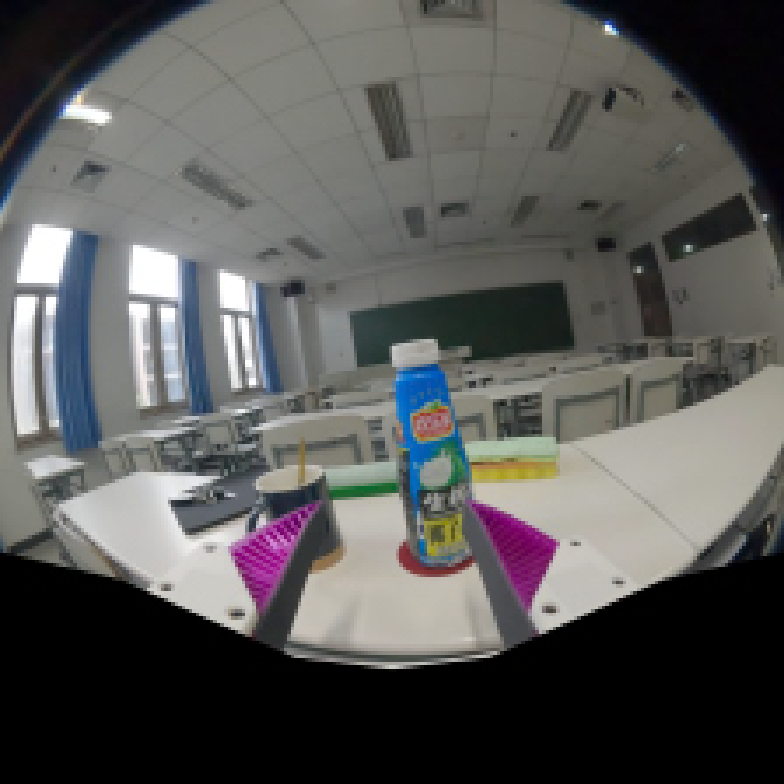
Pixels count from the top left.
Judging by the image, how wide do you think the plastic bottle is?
5.5 cm
